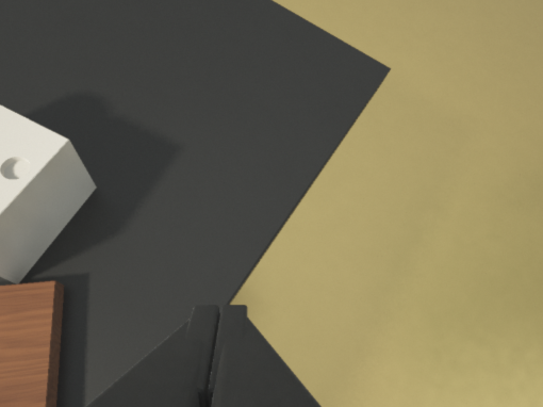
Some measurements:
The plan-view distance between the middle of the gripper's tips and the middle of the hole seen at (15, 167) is 7 inches.
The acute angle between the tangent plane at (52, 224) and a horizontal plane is 90 degrees.
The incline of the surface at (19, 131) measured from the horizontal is 0 degrees.
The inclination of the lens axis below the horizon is 61 degrees.
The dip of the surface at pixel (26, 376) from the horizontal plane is 0 degrees.
